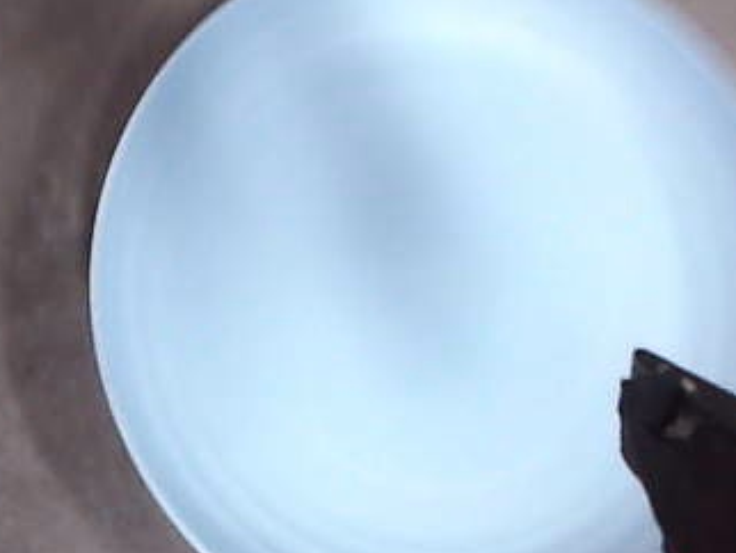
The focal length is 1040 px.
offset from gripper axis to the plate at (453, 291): 5.4 cm right; 6.9 cm down.
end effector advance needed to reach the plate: 16.6 cm.
